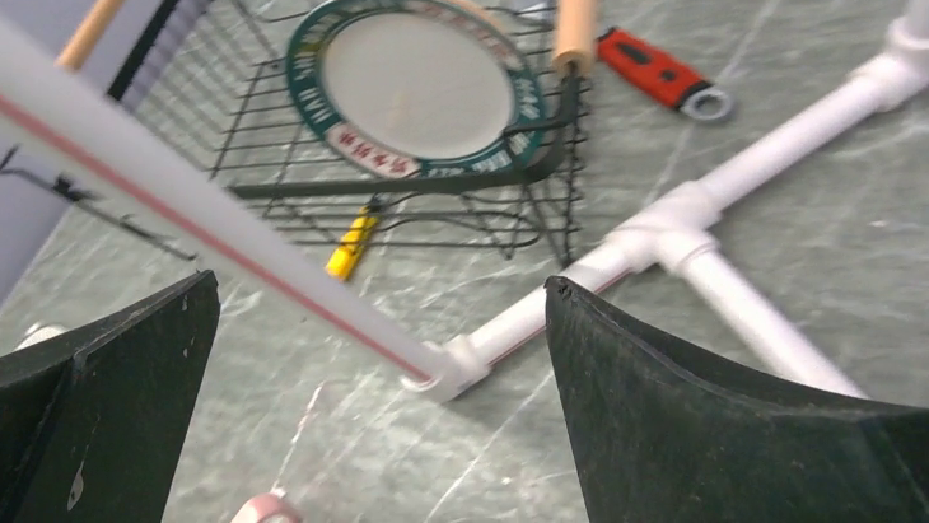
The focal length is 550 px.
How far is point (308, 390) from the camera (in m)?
0.448
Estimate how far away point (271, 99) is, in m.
0.671
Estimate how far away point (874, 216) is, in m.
0.340
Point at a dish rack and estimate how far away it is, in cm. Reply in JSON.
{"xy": [200, 78], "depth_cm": 77.1}
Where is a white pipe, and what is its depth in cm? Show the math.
Position in the image: (784, 350)
Endpoints: (752, 351), (784, 318)
Apparent size = sqrt((784 - 752)^2 + (351 - 318)^2) = 46 px
Actual size ≈ 2.5 cm
Distance = focal length * actual size / apparent size = 550 * 2.5 / 46 = 29.9 cm
